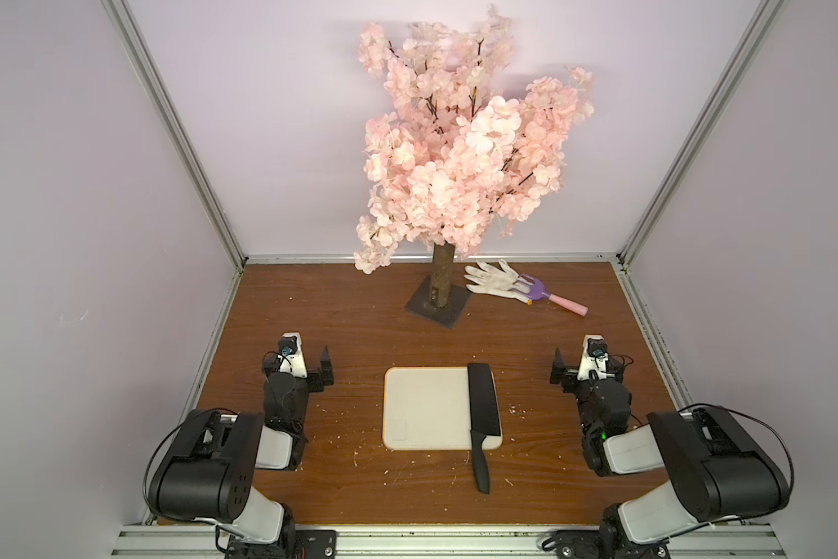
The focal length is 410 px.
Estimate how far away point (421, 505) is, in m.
0.802
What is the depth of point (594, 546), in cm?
74.7
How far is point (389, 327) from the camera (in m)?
1.097
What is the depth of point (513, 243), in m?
1.265
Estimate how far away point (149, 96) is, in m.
0.868
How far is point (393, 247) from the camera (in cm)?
77.7
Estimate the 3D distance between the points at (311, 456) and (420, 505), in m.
0.256
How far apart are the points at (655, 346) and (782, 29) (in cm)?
69.9
